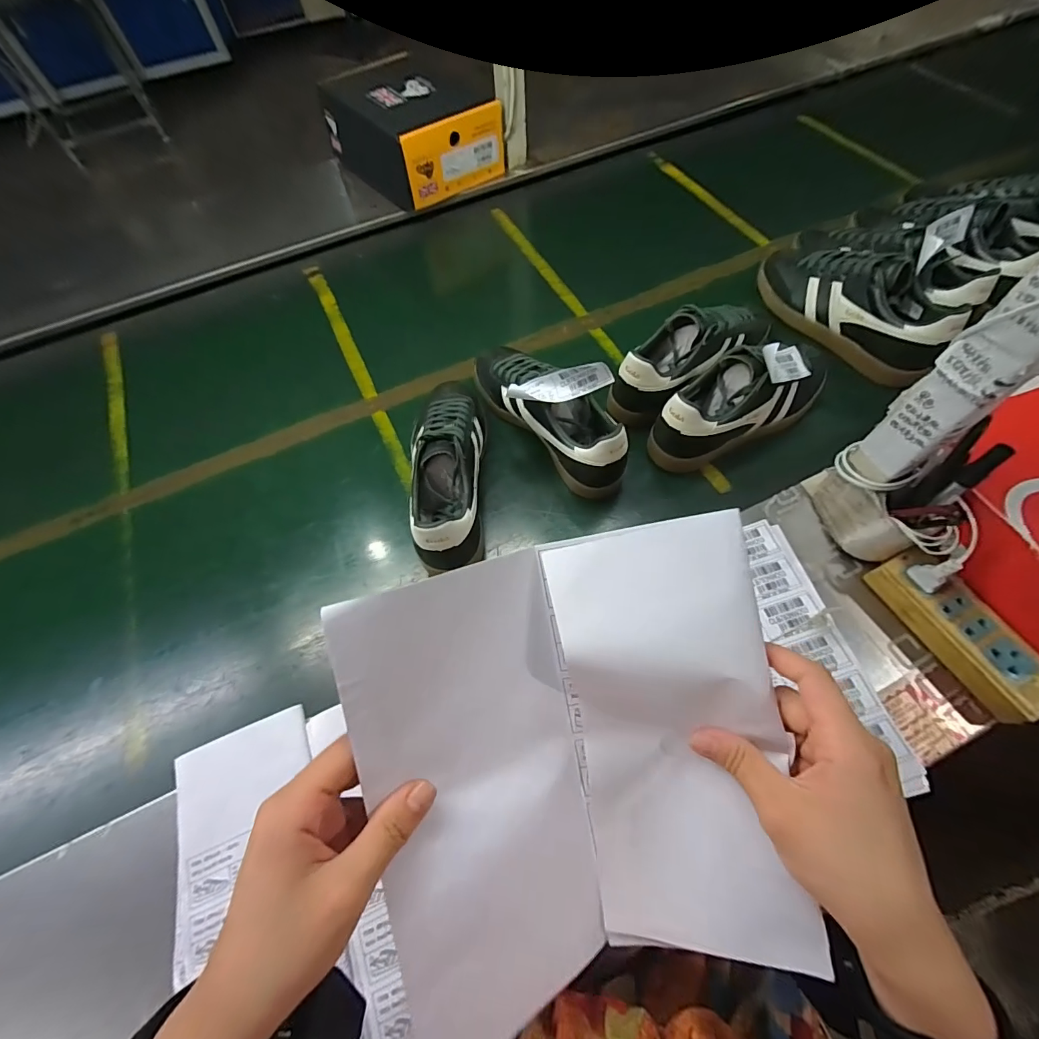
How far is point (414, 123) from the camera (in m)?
0.765
